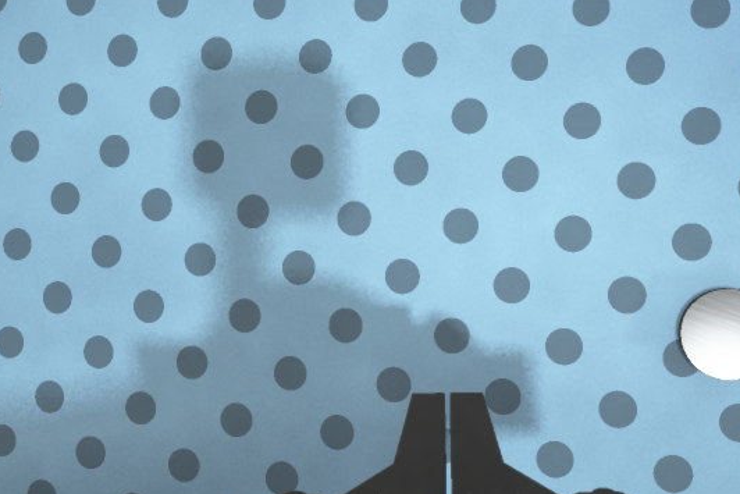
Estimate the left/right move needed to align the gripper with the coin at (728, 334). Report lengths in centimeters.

right 7.5

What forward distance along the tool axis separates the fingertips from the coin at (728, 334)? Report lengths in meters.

0.045

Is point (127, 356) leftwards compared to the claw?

Yes

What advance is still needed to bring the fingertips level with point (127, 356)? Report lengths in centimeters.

6.3

